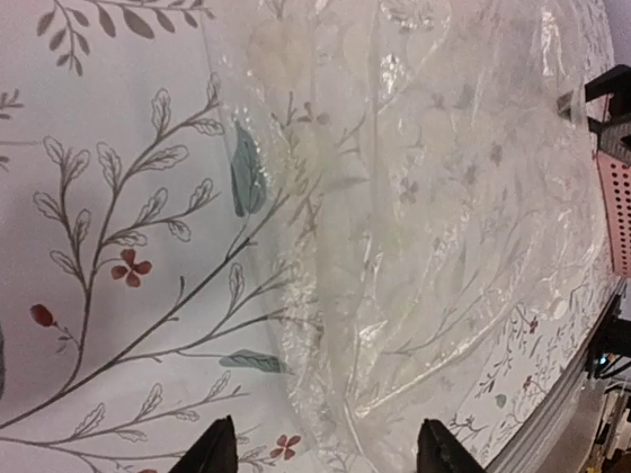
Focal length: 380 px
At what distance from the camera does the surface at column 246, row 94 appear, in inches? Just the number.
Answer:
5.1
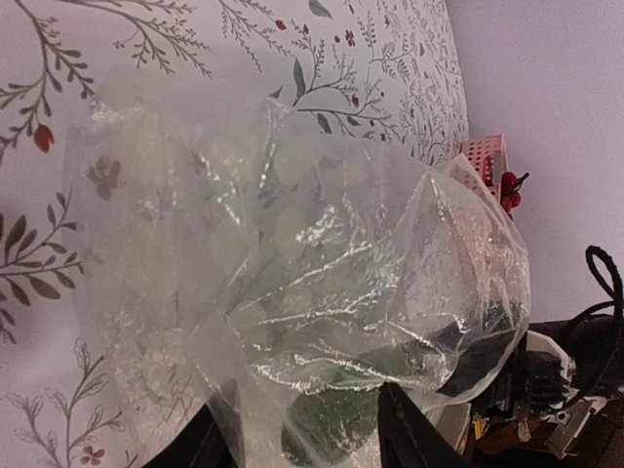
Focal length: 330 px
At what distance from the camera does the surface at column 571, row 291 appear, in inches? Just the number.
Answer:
25.0
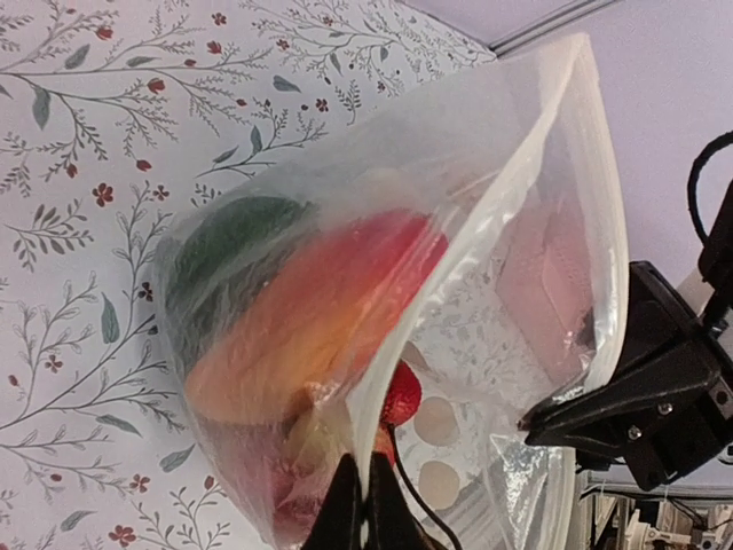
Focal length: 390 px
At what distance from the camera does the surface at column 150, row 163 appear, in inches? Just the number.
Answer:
10.4
